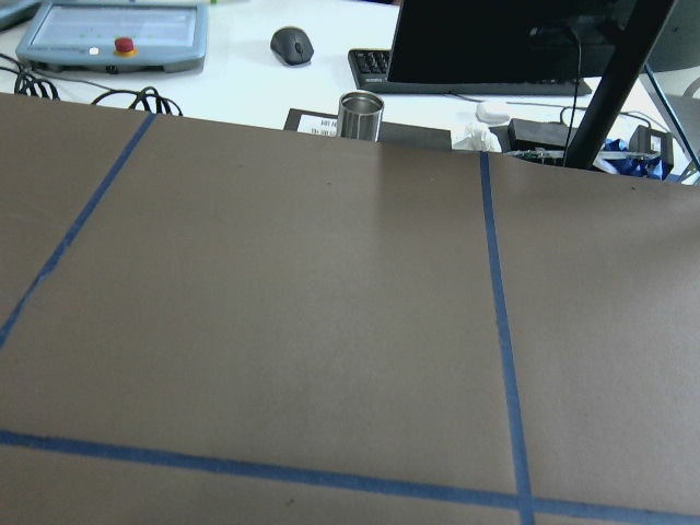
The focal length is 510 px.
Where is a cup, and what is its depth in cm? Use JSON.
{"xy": [361, 108], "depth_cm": 62.9}
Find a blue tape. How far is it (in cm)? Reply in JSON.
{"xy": [85, 212], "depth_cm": 48.7}
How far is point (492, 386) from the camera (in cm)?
40.4
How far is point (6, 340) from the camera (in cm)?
38.9
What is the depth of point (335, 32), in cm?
102.3
